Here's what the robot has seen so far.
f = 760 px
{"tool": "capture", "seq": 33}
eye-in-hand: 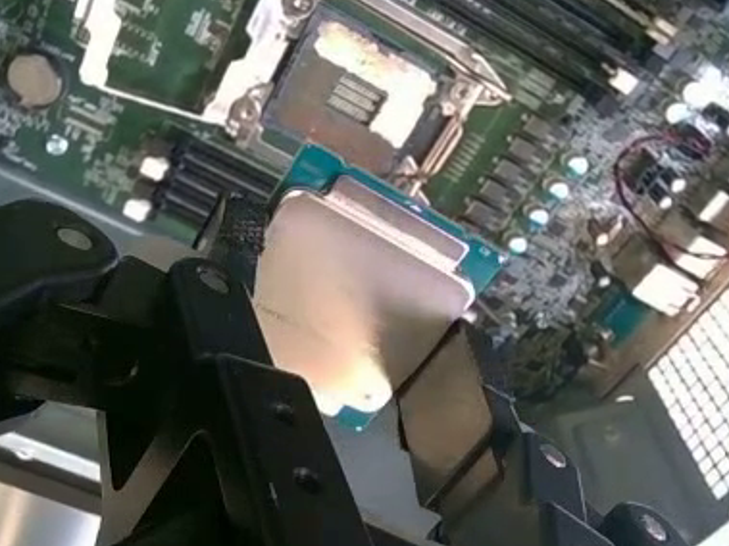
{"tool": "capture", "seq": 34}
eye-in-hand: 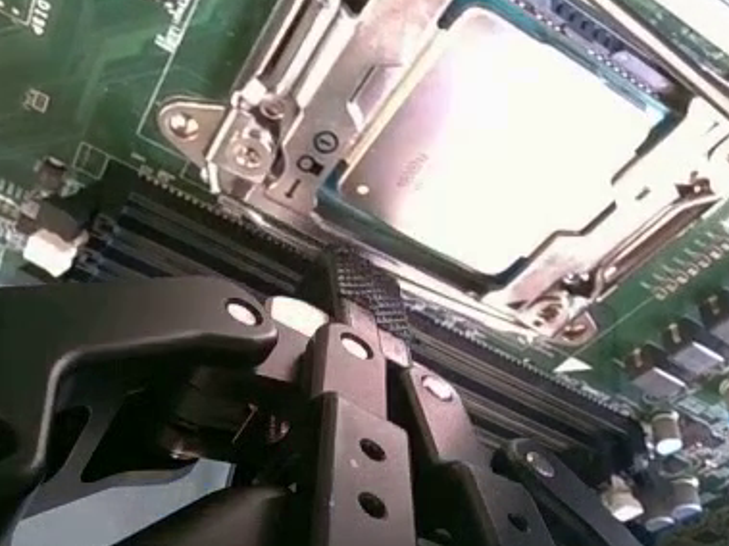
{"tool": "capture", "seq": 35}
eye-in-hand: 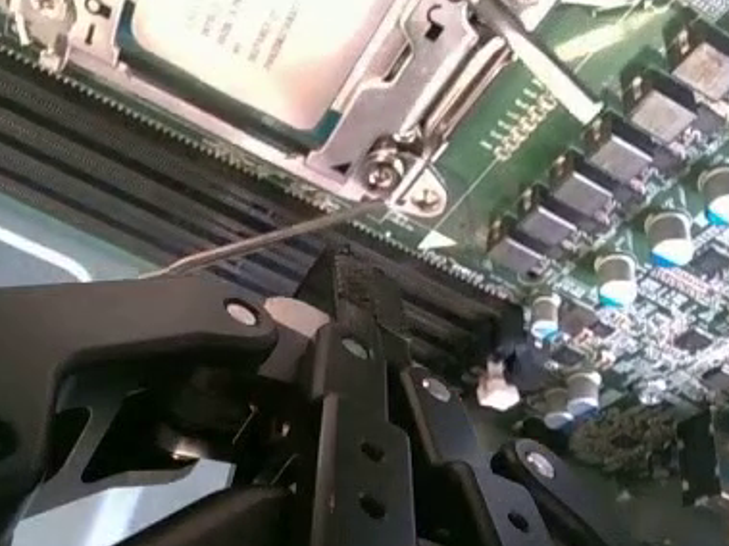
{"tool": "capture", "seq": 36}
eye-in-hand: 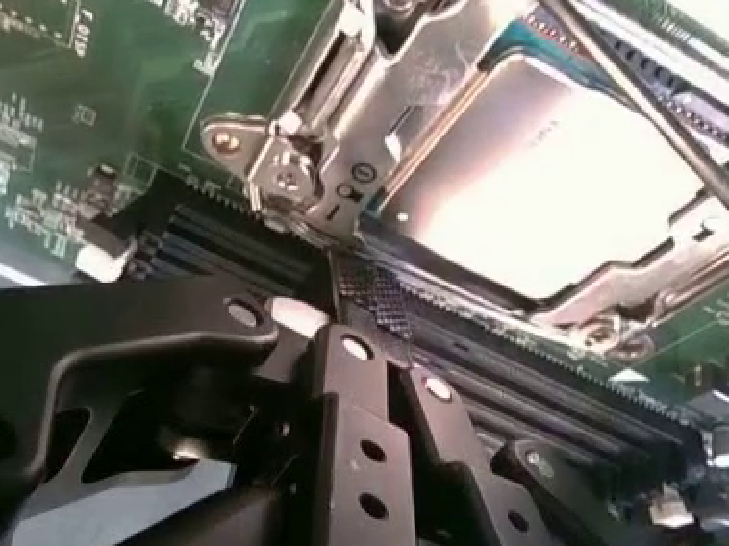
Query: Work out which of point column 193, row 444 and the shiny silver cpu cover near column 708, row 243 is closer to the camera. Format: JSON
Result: {"result": "point column 193, row 444"}
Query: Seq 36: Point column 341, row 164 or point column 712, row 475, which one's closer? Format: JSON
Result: {"result": "point column 341, row 164"}
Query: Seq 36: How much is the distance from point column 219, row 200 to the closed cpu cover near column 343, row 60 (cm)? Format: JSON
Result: {"result_cm": 5.0}
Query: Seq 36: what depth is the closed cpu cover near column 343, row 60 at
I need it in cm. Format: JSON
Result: {"result_cm": 11.4}
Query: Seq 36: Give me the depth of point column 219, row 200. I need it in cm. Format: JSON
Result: {"result_cm": 15.4}
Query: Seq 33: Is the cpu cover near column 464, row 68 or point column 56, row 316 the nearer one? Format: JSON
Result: {"result": "point column 56, row 316"}
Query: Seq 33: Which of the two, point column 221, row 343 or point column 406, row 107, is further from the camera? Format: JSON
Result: {"result": "point column 406, row 107"}
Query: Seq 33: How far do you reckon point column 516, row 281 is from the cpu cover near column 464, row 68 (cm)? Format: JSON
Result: {"result_cm": 10.2}
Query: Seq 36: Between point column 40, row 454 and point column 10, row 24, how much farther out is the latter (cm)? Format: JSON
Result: {"result_cm": 5.9}
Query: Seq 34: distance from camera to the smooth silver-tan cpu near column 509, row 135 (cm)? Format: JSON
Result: {"result_cm": 12.9}
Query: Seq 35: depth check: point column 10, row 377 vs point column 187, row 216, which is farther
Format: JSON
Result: {"result": "point column 187, row 216"}
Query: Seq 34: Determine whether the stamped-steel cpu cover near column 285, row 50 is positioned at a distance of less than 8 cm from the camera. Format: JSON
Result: {"result": false}
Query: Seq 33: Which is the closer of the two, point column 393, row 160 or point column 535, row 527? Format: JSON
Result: {"result": "point column 535, row 527"}
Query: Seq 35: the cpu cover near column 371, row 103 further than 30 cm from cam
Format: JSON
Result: {"result": false}
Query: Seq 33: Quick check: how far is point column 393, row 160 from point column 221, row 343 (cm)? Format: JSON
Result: {"result_cm": 22.7}
